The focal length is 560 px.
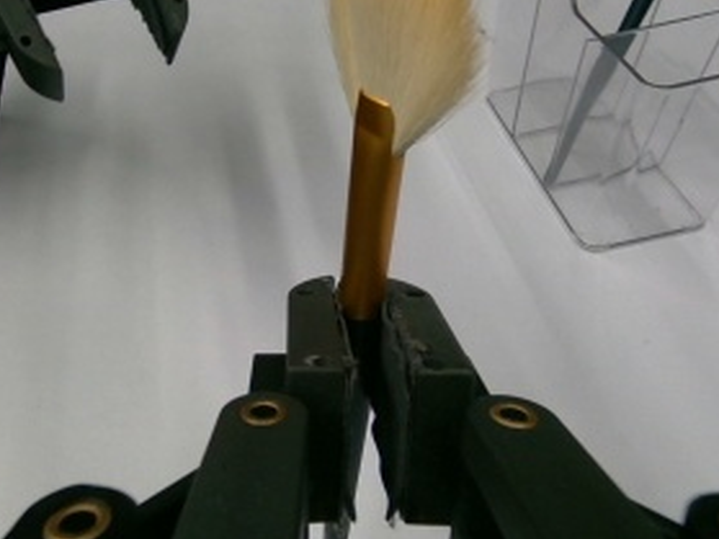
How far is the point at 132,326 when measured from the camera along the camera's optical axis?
0.834 feet

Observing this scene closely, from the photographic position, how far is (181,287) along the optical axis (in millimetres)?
266

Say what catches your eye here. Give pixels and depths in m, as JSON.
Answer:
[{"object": "gold ferrule", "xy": [369, 205], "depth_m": 0.087}]

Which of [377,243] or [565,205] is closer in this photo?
[377,243]

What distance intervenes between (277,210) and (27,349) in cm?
14.1

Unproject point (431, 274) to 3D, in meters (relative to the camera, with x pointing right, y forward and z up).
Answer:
(0.032, 0.264, -0.003)

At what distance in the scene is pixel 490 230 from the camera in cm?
27.8

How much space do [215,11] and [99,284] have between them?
0.863 ft

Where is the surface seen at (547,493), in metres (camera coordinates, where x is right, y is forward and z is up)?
(0.018, 0.056, -0.022)

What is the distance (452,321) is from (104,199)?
20.5 centimetres

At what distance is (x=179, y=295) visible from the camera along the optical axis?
264mm

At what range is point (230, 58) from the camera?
0.389 m

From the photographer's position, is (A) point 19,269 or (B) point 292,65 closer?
(A) point 19,269

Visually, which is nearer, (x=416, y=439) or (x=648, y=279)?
(x=416, y=439)

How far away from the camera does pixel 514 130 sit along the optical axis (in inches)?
12.18

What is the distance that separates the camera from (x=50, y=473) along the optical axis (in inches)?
8.33

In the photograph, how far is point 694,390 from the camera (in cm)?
22.3

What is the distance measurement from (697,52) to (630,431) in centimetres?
15.5
